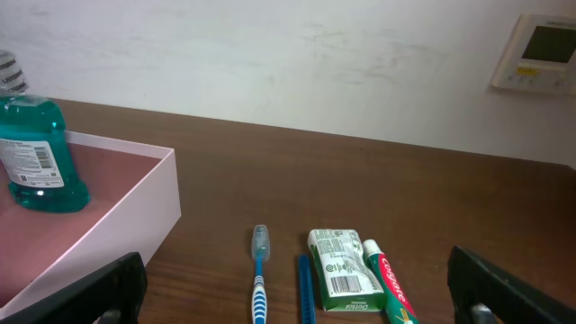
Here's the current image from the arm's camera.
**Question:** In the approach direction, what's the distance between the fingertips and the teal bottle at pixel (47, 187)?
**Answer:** 20.0 centimetres

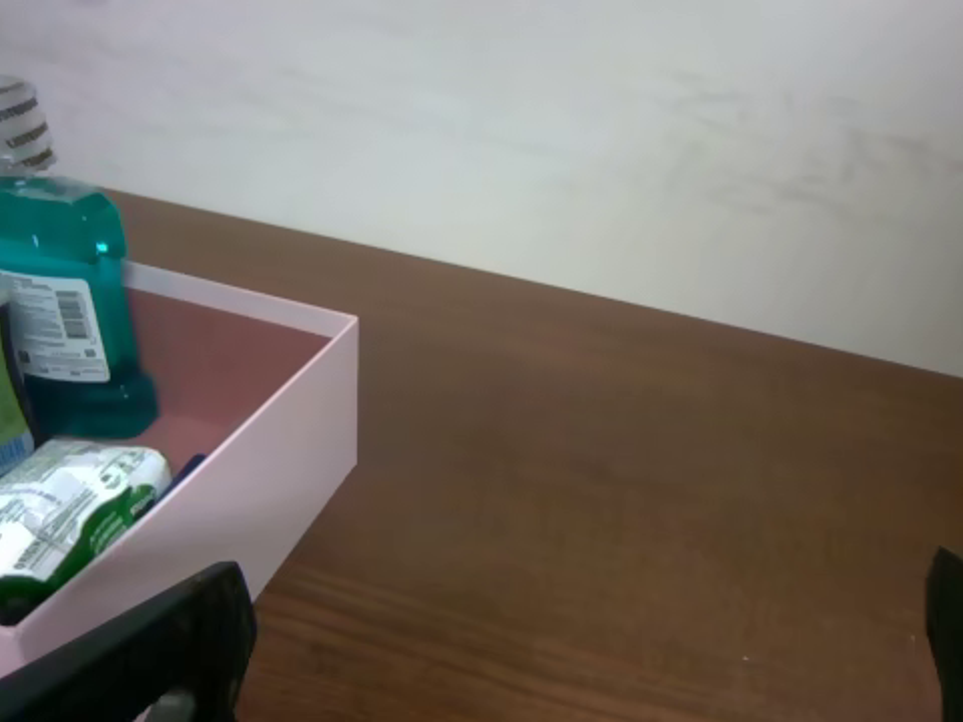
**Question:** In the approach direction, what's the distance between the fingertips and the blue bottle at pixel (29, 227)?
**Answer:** 20.5 centimetres

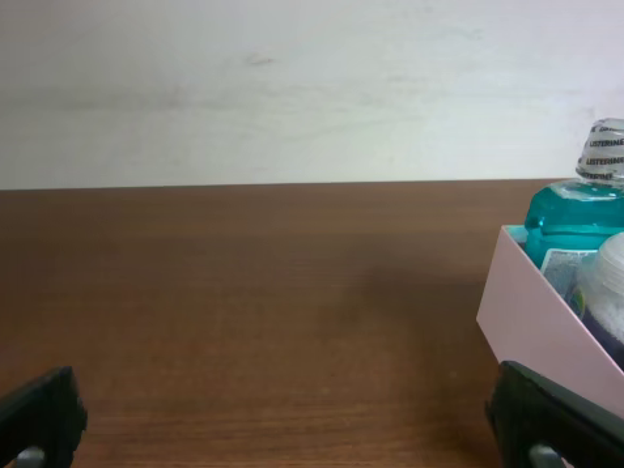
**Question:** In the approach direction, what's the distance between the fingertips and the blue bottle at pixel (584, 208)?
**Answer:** 17.9 centimetres

